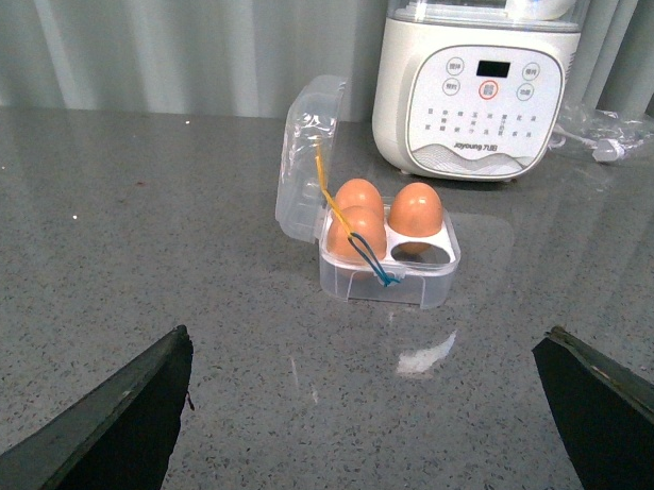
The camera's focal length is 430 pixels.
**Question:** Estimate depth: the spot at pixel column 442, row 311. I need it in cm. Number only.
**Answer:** 30.4

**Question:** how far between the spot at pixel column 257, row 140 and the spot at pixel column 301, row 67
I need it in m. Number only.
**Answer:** 0.170

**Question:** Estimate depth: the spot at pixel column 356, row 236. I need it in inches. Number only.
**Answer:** 10.9

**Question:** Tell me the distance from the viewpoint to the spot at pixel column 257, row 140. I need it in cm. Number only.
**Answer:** 62.0

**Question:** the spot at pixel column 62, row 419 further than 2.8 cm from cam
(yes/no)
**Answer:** yes

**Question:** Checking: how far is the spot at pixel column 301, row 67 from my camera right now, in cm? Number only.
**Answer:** 69.8

